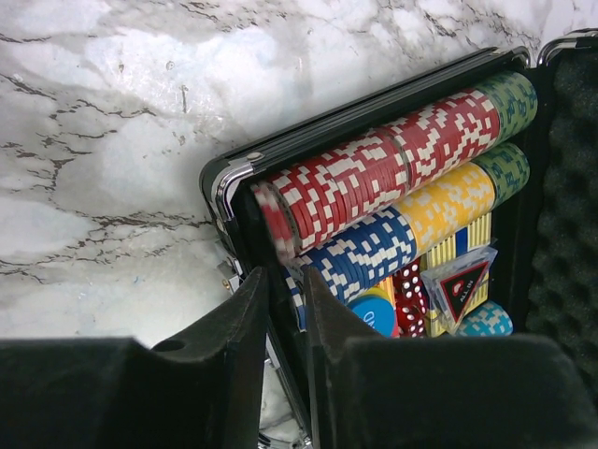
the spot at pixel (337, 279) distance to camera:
17.9 cm
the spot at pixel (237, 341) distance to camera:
7.6 cm
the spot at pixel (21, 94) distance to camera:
13.0 cm
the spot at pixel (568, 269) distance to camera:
27.2 cm
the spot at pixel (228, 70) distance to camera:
16.4 cm
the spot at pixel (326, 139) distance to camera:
16.2 cm
